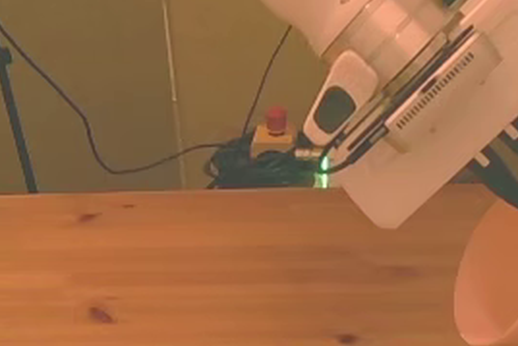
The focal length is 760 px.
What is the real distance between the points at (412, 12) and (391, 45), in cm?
2.4
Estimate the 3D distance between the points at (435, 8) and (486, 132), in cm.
9.1
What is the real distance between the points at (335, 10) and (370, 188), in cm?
12.8
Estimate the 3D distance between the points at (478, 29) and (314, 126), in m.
0.125
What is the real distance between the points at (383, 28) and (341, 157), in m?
0.095
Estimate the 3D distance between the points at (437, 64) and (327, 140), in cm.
8.9
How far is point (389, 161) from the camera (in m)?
0.543
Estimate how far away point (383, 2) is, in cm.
49.0
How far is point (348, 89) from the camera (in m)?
0.517
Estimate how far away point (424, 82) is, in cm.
50.9
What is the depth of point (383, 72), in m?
0.503
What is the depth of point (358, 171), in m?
0.548
